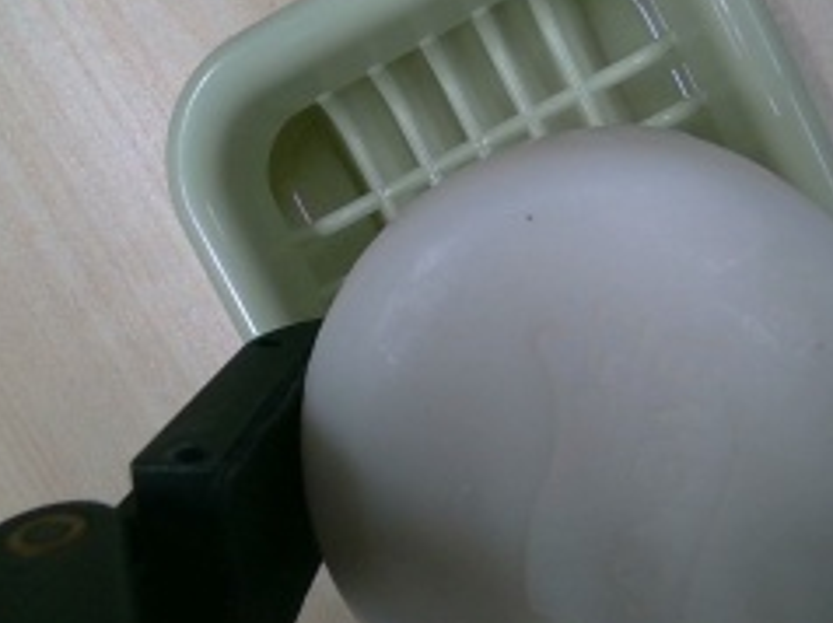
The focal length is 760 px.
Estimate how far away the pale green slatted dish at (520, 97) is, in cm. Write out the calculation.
True size ≈ 8.4 cm
Opposite edges: (168, 137), (791, 68)
Size in pixels = √((791 − 168)² + (137 − 68)²) = 627 px
Depth = focal length × true size ÷ size in pixels = 760 × 8.4 ÷ 627 = 10.2 cm
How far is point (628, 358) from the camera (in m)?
0.067
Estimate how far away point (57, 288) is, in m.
0.142
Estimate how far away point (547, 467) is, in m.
0.069
